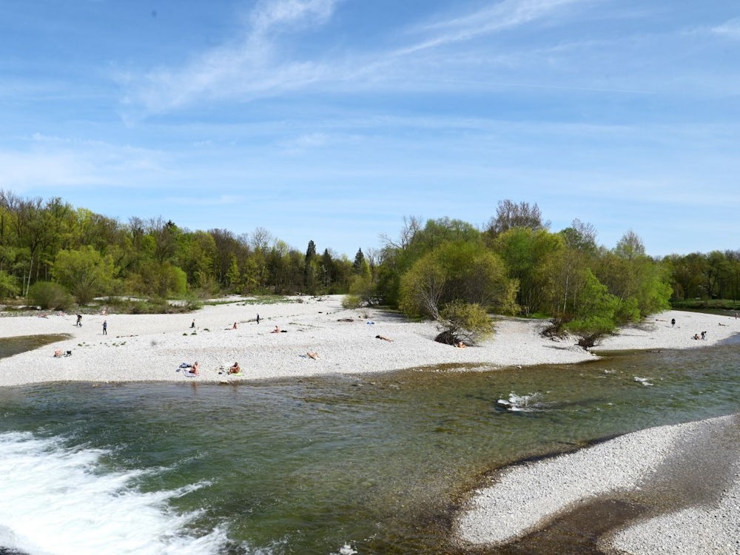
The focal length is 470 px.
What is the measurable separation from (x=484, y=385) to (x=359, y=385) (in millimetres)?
7143

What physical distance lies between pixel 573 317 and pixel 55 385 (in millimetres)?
44394

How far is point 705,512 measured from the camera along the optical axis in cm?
1220

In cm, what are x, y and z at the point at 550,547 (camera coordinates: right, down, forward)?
(401, 600, 1049)

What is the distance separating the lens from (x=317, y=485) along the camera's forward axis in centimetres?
1381

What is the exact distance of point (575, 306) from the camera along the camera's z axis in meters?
51.0

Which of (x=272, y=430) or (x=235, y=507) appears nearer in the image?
(x=235, y=507)

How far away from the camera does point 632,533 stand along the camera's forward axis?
1112 cm

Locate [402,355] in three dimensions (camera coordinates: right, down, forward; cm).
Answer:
(235, 570, 3456)

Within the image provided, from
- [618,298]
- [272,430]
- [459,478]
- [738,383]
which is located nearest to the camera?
[459,478]

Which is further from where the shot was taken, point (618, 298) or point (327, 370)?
point (618, 298)

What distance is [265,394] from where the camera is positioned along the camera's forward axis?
954 inches

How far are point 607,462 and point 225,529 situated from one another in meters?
11.9

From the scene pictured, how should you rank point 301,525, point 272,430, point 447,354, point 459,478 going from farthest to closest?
1. point 447,354
2. point 272,430
3. point 459,478
4. point 301,525

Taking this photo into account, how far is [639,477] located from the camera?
47.3 feet

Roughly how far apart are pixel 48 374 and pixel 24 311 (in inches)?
1423

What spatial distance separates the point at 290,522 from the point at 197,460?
5.18 metres

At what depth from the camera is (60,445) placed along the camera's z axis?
16562 millimetres

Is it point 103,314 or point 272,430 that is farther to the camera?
point 103,314

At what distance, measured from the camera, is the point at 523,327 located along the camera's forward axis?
50594 mm

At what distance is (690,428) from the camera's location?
755 inches

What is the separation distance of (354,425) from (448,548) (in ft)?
29.9

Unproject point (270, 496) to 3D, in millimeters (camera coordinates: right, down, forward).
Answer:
(-2753, 6048, 13086)
